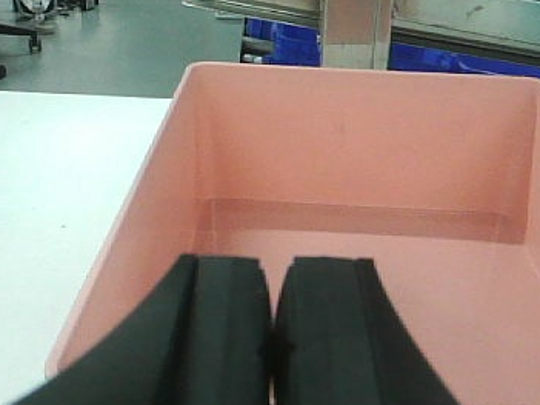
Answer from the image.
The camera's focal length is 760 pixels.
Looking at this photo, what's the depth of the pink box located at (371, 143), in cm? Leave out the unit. 51.0
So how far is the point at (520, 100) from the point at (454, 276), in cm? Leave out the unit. 12.3
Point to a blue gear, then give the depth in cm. Not visible
